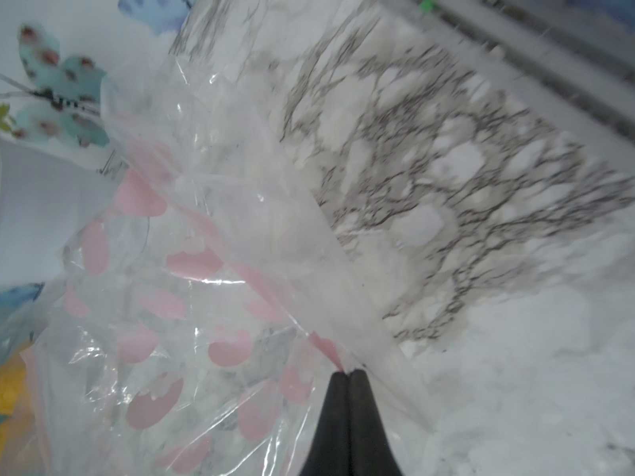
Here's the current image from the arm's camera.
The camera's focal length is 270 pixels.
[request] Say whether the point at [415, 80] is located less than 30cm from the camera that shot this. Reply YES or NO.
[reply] YES
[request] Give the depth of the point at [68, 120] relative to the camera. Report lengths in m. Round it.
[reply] Approx. 0.38m
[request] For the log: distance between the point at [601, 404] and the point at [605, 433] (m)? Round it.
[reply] Approx. 0.01m
